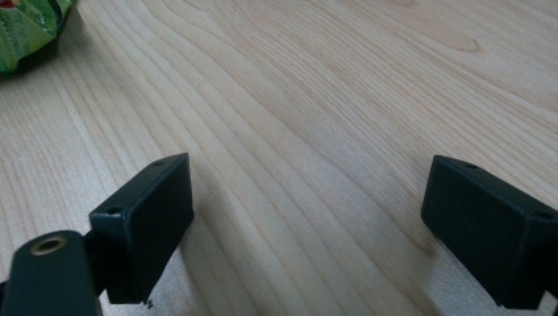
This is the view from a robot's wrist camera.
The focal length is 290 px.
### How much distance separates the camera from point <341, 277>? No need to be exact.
That's 9cm.

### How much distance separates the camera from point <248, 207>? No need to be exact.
That's 10cm.

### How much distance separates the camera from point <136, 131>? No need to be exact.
That's 12cm.

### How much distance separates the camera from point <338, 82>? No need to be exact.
That's 13cm.

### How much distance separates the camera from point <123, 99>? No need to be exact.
That's 13cm.

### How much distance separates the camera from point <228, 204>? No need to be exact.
That's 10cm.

